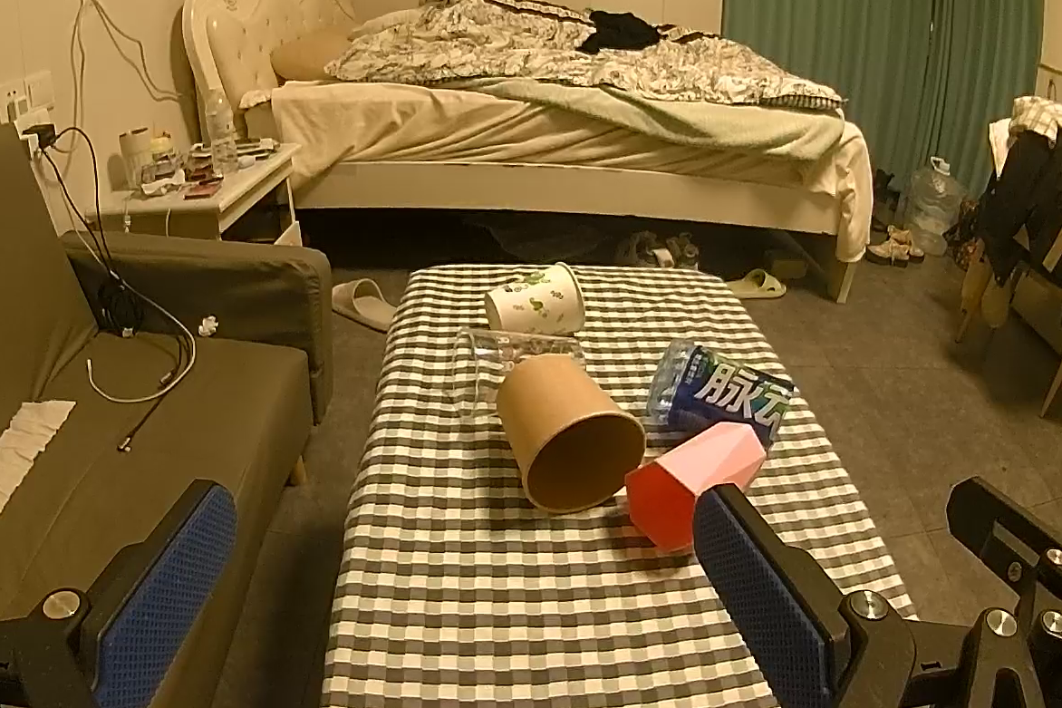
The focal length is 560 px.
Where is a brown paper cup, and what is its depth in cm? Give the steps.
Location: (576, 445)
Edges: (504, 380), (615, 492)
Size in pixels = √((615 − 504)² + (492 − 380)²) = 158 px
Physical size ≈ 11.5 cm
Distance = focal length × physical size / size in pixels = 560 × 11.5 / 158 = 40.8 cm
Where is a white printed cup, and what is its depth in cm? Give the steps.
Location: (541, 302)
Edges: (489, 322), (581, 293)
Size in pixels = √((581 − 489)² + (322 − 293)²) = 96 px
Physical size ≈ 9.2 cm
Distance = focal length × physical size / size in pixels = 560 × 9.2 / 96 = 53.7 cm
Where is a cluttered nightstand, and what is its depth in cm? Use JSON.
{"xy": [235, 216], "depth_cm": 116.6}
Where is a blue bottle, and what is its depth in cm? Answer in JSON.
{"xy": [698, 388], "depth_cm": 39.8}
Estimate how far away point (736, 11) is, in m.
2.454
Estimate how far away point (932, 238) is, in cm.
194.5
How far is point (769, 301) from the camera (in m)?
1.634
